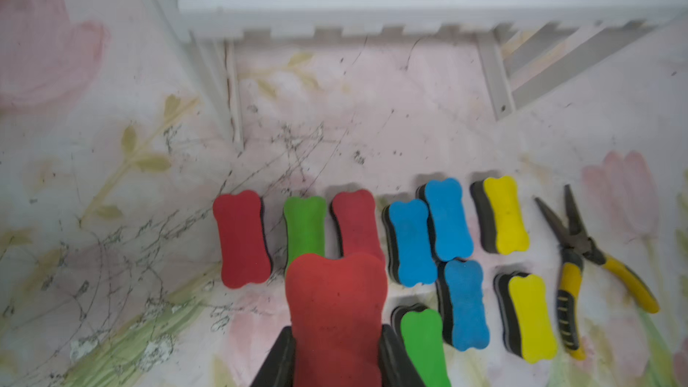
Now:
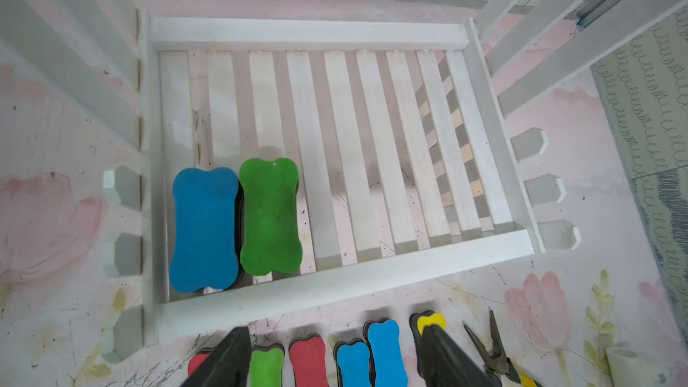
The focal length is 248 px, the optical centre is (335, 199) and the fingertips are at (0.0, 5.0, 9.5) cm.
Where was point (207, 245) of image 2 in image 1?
out of view
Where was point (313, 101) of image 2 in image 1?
out of view
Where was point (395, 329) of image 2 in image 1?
[458, 189]
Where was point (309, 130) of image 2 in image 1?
out of view
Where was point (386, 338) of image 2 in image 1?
[447, 198]
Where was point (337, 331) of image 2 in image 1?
[385, 193]
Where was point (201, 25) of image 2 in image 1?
out of view
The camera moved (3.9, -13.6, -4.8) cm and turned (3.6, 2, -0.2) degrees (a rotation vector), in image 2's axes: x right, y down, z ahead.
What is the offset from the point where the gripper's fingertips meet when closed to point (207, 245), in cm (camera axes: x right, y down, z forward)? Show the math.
Same point in image 1: out of view, so can't triangulate
Depth ≈ 14.8 cm
Right of the camera ≈ -7.7 cm
Down from the camera ≈ 2.6 cm
Offset = (right, down, depth) − fingertips = (-7.7, 2.6, 14.8) − (0.0, 5.0, 9.5) = (-7.7, -2.4, 5.3) cm
Between the fingers? no
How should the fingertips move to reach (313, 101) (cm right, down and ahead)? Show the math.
Same point in image 1: out of view, so can't triangulate
Depth ≈ 20.2 cm
Right of the camera ≈ -1.8 cm
Down from the camera ≈ -7.5 cm
Offset = (right, down, depth) − fingertips = (-1.8, -7.5, 20.2) − (0.0, 5.0, 9.5) = (-1.8, -12.5, 10.7) cm
Between the fingers? no
